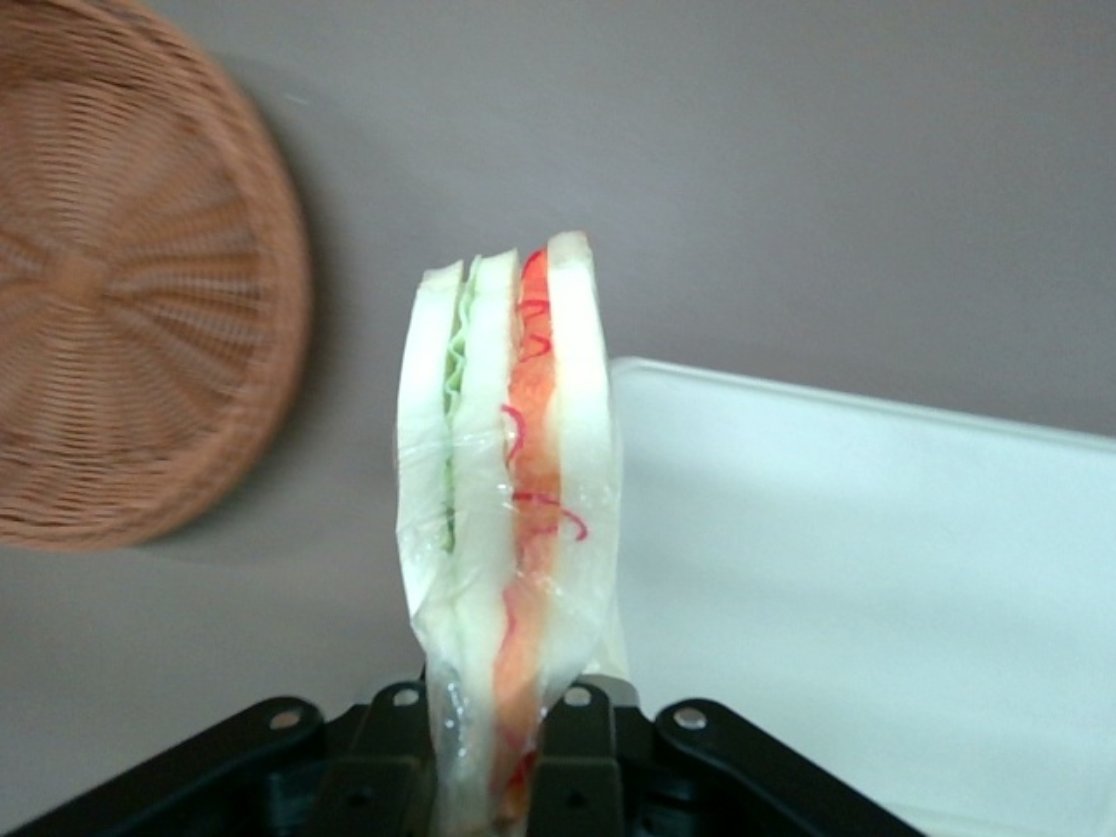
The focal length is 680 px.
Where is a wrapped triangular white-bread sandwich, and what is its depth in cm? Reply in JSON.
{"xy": [508, 525], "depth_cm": 13.7}
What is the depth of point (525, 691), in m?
0.118
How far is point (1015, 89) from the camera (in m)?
0.356
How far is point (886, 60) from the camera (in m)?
0.357
